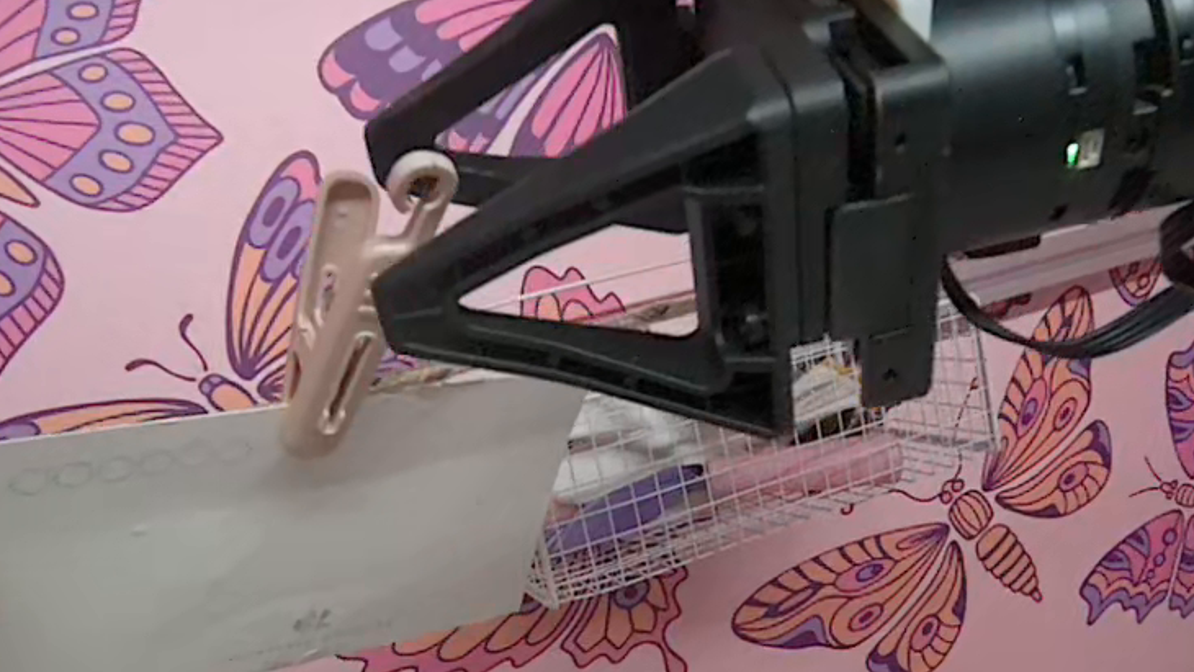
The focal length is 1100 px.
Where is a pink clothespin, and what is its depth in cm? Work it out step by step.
Pixel: (344, 344)
Edges: (281, 437), (404, 157)
Size in pixels = sqrt((404 - 281)^2 + (437 - 157)^2) = 306 px
Actual size ≈ 6.5 cm
Depth = focal length * actual size / size in pixels = 1100 * 6.5 / 306 = 23.4 cm
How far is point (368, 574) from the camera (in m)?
0.284
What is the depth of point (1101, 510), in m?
0.871
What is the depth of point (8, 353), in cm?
53.9
